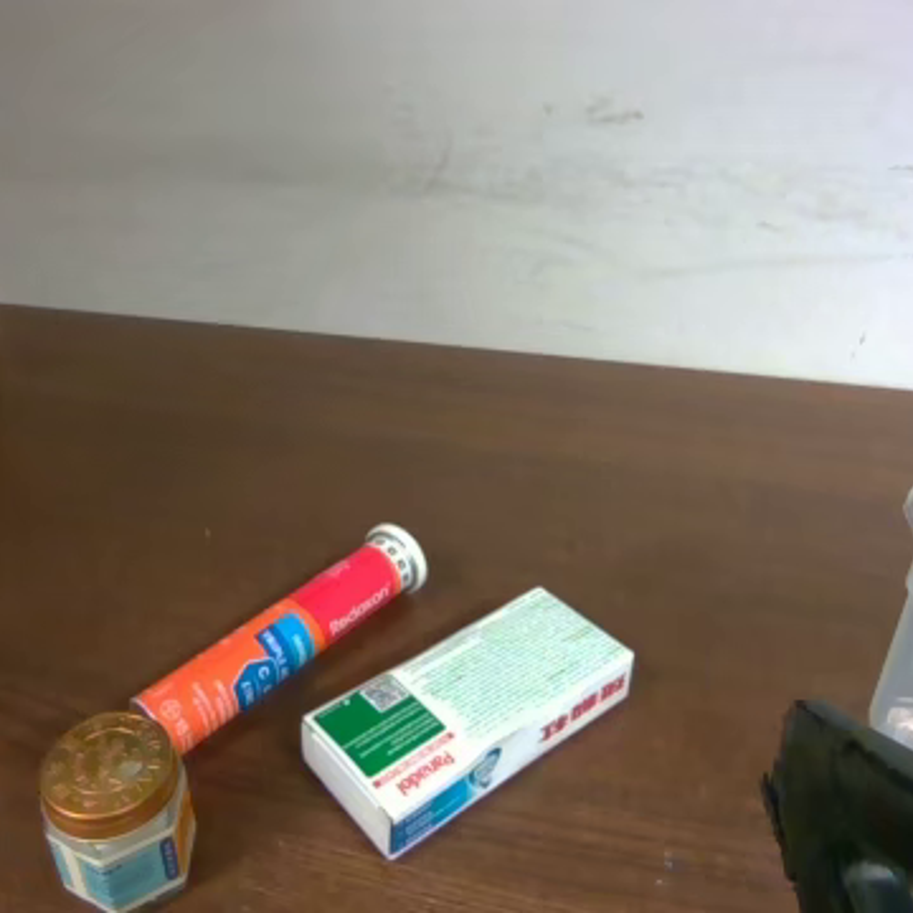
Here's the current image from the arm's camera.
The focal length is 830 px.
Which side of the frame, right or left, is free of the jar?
right

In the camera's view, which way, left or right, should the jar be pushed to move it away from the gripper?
left

